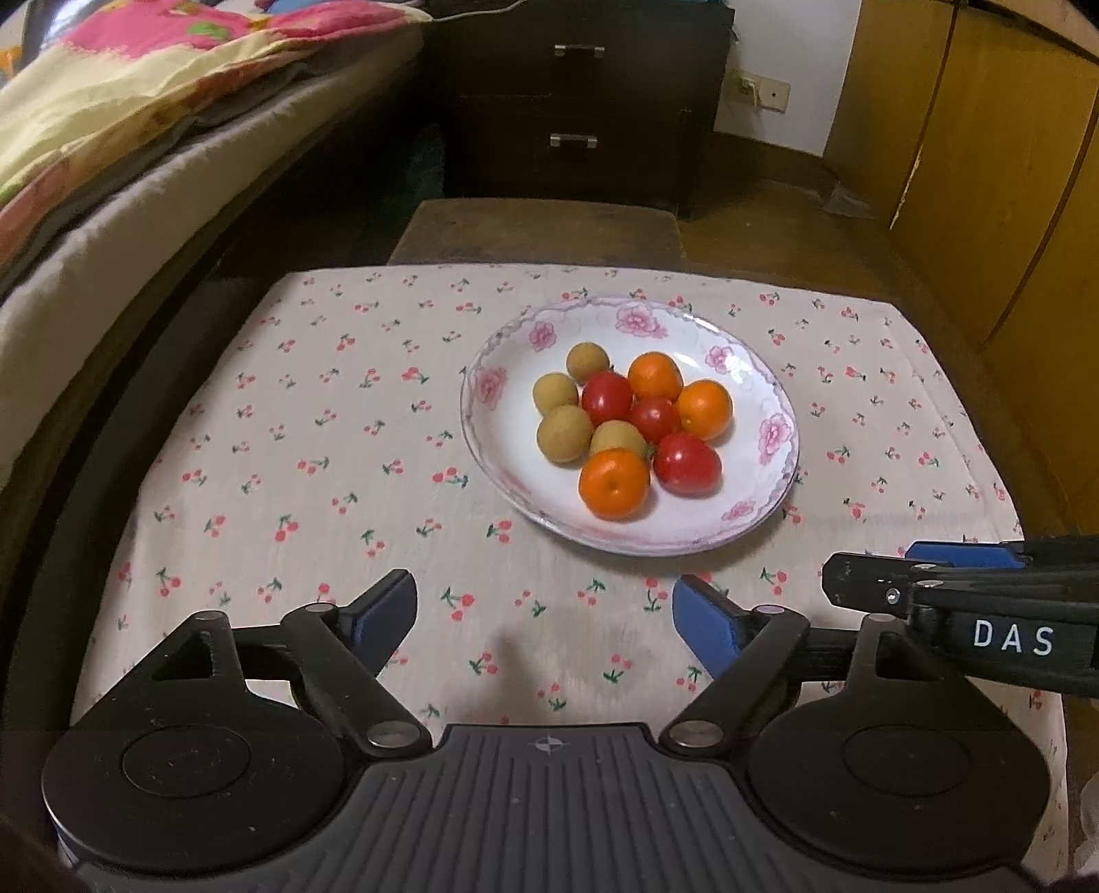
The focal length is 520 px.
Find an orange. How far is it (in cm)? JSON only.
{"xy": [612, 479], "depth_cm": 24.3}
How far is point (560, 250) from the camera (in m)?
0.451
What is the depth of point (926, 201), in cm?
75.8
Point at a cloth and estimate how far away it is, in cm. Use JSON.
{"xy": [318, 466], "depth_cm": 27.8}
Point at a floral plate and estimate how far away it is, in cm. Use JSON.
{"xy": [501, 420], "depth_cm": 28.7}
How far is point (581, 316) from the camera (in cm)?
33.1
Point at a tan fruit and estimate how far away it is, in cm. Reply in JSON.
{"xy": [567, 426], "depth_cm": 26.6}
